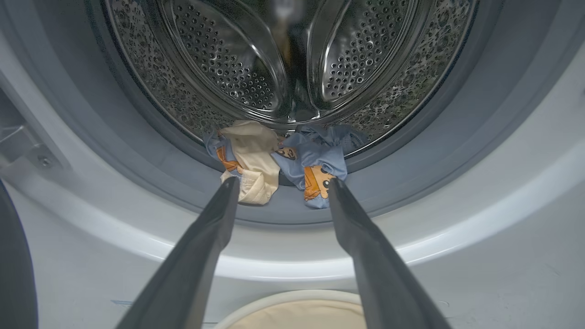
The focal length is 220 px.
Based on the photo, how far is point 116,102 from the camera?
7.02 inches

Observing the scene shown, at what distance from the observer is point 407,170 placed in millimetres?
187

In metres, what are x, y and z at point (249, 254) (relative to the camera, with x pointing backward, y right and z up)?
(-0.260, -0.048, -0.112)

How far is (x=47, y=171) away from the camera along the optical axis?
178 millimetres

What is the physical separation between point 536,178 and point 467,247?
0.273 feet

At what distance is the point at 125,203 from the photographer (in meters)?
0.203

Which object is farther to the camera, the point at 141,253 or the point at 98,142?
the point at 141,253

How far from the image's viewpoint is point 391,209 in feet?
0.658

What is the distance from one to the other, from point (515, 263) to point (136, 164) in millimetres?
384

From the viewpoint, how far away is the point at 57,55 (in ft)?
0.429

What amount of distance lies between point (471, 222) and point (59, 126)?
0.346 metres

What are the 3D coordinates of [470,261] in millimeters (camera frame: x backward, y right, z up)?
(-217, 182, -104)

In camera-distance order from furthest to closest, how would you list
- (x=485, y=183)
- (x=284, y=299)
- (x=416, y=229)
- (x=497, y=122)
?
(x=284, y=299) → (x=416, y=229) → (x=485, y=183) → (x=497, y=122)

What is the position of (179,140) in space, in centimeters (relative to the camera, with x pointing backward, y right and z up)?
(-22.7, -11.4, 1.8)

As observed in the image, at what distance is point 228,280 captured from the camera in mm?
261

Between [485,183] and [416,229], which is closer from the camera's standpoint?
[485,183]

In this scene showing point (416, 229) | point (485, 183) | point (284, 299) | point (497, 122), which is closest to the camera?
point (497, 122)

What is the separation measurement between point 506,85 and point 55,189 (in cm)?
35.3

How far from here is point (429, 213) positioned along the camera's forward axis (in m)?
0.202

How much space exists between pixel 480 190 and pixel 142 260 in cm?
33.5

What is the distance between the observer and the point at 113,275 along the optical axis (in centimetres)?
26.8

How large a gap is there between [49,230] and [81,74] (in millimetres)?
170

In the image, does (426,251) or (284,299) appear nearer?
(426,251)
